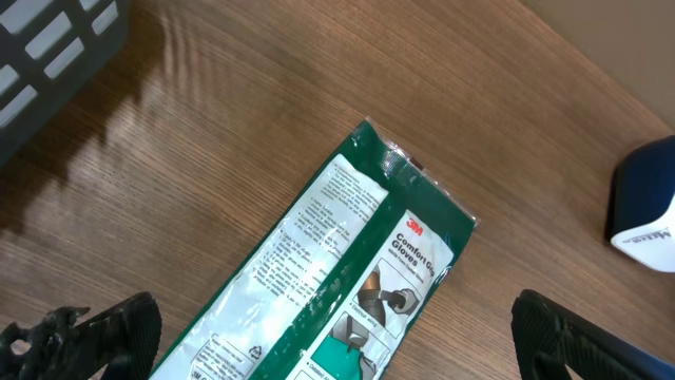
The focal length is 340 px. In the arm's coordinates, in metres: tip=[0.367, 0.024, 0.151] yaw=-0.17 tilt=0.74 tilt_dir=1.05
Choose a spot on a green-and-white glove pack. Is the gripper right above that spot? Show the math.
Green-and-white glove pack: pixel (349, 263)
Spot straight below the gripper: (272, 286)
Offset right in the image ≈ 0.055 m
Offset up in the image ≈ 0.017 m
Image right, in the arm's axes = (cos(yaw), sin(yaw)) = (cos(-0.17), sin(-0.17)) = (0.986, -0.169)
Image up, in the arm's axes = (-sin(yaw), cos(yaw)) = (0.169, 0.986)
Move = offset right * image right + offset up * image up = 0.055 * (0.986, -0.169) + 0.017 * (0.169, 0.986) = (0.057, 0.007) m
Target = tip + move = (0.367, 0.024) + (0.057, 0.007) = (0.424, 0.031) m
Distance to move = sqrt(0.057^2 + 0.007^2) = 0.057 m
Lined up (within 0.02 m)? 0.057 >= 0.02, so no
